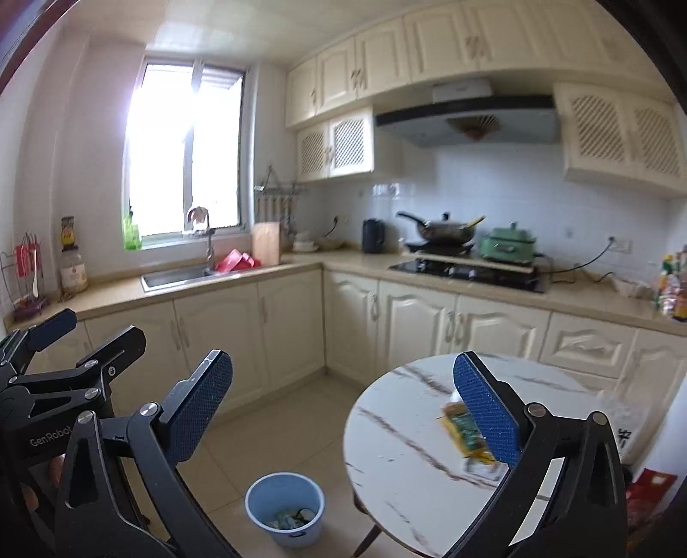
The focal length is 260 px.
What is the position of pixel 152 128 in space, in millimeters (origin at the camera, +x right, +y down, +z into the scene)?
(-1308, -1021, 1278)

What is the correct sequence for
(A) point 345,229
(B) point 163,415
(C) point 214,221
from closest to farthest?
(B) point 163,415 → (C) point 214,221 → (A) point 345,229

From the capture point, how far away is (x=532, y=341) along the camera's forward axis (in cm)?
80.8

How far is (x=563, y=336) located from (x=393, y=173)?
1.391 m

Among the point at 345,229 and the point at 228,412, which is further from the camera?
the point at 345,229

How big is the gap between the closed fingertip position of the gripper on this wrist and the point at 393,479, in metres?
0.311

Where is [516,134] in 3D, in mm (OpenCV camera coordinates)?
(921, -742, 1016)

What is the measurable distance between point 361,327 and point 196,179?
1.508 m

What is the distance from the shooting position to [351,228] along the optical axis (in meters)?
2.105

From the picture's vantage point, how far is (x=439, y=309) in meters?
1.090

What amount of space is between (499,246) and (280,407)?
140.9 centimetres

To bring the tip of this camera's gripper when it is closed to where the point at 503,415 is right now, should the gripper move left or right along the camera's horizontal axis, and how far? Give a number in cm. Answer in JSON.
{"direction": "right", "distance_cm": 5.5}

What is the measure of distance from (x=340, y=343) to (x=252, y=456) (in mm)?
840

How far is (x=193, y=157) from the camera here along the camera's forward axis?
1.528m

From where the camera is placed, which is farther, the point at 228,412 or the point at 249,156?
the point at 249,156

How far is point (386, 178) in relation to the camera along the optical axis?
1761 millimetres

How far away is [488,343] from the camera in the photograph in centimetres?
94.3

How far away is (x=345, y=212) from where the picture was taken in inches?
83.83

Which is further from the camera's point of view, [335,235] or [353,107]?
[335,235]

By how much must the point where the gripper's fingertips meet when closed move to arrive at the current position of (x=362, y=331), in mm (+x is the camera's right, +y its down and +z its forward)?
(118, 265, 1293)

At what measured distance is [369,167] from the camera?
60.44 inches

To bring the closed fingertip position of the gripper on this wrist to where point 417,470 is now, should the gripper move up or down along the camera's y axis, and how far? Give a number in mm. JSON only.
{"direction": "down", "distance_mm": 252}

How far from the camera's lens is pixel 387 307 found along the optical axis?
1284mm

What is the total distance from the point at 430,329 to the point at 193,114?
2.046 metres

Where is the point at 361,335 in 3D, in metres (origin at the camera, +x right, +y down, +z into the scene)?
(0.115, 0.328, 1.434)

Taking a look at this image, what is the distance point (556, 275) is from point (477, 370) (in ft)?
4.787

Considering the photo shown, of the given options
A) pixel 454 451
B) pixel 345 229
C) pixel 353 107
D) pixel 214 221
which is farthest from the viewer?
pixel 345 229
